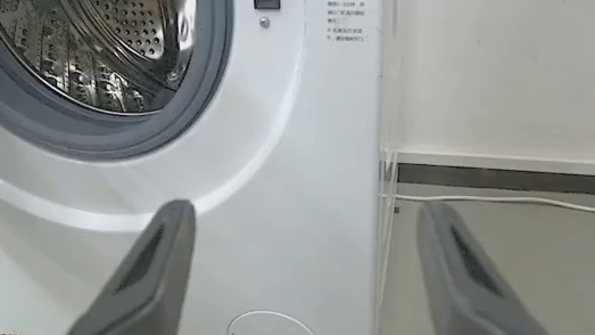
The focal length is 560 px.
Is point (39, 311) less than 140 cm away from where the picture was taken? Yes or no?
Yes.

